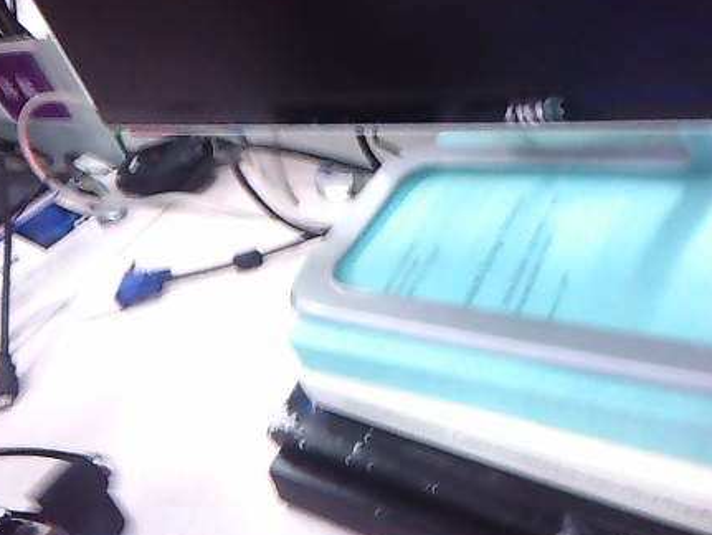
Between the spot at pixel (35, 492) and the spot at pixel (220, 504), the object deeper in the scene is the spot at pixel (220, 504).
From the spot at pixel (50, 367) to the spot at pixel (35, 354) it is 0.030 metres.
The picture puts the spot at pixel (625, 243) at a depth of 0.343 metres.
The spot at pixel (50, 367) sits 0.599 metres from the camera.
